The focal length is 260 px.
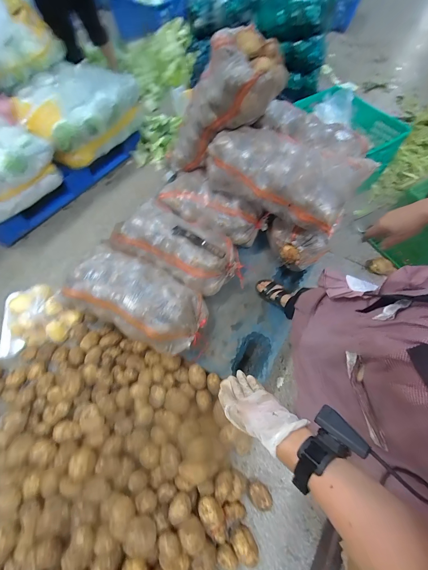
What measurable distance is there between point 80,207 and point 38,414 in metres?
1.201

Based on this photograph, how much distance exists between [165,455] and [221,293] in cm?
70.1

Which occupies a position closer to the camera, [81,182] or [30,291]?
[30,291]

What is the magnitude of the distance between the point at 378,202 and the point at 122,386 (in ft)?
6.025

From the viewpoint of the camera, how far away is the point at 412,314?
1.264 ft

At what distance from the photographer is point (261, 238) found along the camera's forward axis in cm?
132.1

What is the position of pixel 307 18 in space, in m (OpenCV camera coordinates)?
(0.556, -1.597, 1.531)

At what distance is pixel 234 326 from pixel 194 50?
1849mm

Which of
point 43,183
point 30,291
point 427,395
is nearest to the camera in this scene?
point 427,395

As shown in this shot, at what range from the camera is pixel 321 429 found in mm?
358

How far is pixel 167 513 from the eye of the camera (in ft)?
2.806

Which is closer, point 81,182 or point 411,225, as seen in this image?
point 411,225

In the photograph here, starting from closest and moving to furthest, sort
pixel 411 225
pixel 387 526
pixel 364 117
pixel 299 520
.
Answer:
pixel 387 526 → pixel 411 225 → pixel 299 520 → pixel 364 117

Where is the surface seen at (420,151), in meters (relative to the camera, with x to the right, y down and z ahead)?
(1.393, -0.902, 1.730)

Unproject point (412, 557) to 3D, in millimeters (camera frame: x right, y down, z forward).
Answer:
(176, 242, 227)

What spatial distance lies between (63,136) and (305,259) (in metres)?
1.360

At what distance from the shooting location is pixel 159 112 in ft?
6.829

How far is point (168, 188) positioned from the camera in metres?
1.320

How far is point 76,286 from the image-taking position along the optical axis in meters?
1.008

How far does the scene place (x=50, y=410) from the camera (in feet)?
3.475

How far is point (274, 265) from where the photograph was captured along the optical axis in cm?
130.8

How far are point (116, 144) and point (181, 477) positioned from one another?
1.847m
